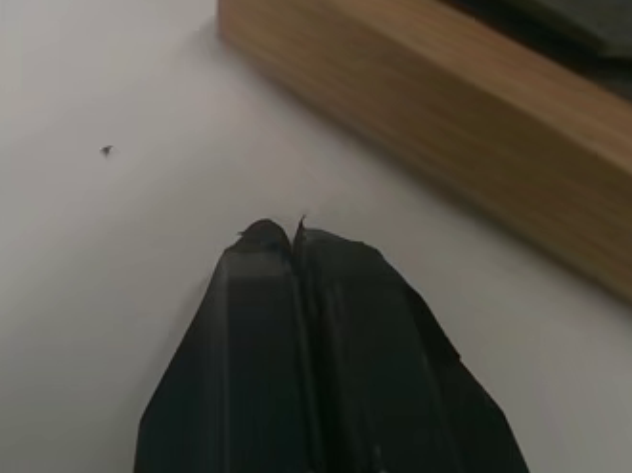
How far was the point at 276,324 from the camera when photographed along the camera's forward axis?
0.232 feet

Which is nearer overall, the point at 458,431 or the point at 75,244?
the point at 458,431

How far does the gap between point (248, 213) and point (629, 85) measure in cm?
5.3

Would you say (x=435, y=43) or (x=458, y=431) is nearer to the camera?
(x=458, y=431)

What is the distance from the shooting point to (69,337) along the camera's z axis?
0.320 feet

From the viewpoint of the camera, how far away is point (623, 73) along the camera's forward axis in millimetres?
96

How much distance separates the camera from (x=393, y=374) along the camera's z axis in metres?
0.066

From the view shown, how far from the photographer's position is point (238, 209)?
0.111 meters

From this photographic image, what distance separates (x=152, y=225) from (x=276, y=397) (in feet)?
0.166

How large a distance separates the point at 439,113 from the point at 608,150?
21mm

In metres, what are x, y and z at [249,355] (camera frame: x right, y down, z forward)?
(-0.006, 0.010, 0.067)

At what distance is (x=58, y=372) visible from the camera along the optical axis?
0.095 meters

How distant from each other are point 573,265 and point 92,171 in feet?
0.235

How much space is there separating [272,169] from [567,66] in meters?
0.044

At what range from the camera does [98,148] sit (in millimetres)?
114

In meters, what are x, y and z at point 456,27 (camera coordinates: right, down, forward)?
(0.018, -0.026, 0.096)

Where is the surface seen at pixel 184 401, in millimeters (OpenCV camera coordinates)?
(-11, 14, 65)

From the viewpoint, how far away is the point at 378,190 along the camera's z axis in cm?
11.6

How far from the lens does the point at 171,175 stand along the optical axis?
4.44 inches

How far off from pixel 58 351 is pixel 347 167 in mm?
50
